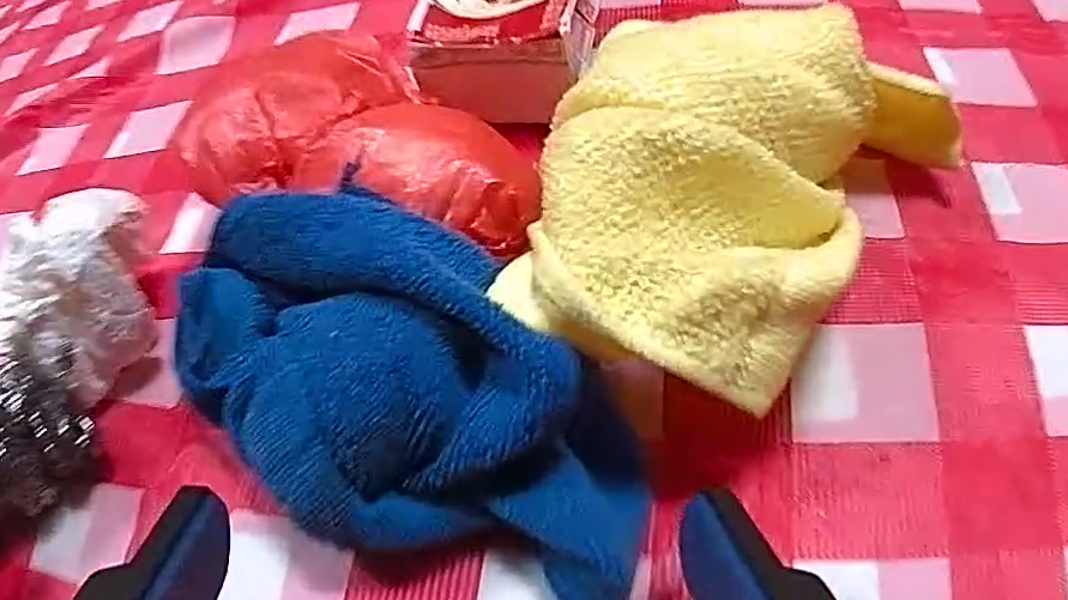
Input: Should the operator aim the camera further left or right to push the yellow cloth at (709, 197) out of the frame sooner?
Options: right | left
Output: left
Input: Which half of a non-mirrored copy of this photo contains the part of the yellow cloth at (709, 197), right or left?
Options: left | right
Output: right
